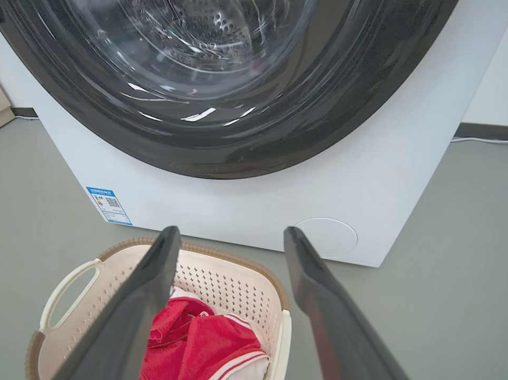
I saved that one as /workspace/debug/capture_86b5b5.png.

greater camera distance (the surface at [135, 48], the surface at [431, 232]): the surface at [431, 232]
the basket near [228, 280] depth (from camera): 39 cm
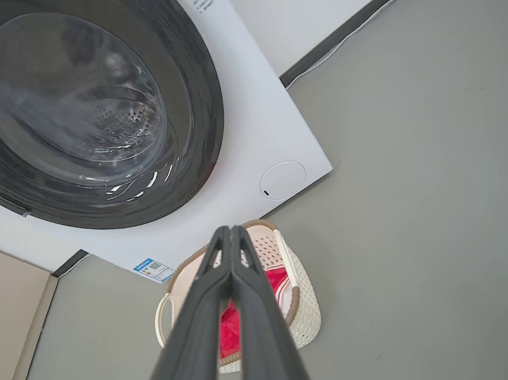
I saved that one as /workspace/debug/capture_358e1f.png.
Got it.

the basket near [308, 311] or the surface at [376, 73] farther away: the surface at [376, 73]
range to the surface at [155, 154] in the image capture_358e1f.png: 54 cm
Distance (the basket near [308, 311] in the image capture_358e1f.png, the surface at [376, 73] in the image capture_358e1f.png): 74 cm
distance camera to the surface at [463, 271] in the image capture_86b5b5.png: 52 cm
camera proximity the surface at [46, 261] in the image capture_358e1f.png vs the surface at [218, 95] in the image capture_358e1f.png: the surface at [218, 95] in the image capture_358e1f.png
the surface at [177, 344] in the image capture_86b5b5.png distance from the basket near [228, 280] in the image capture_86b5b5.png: 11 cm
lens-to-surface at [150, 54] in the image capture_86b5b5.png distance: 36 cm
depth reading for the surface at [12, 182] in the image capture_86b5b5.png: 81 cm
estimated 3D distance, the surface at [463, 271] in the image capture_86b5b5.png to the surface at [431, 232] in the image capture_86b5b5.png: 10 cm
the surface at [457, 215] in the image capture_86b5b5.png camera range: 64 cm
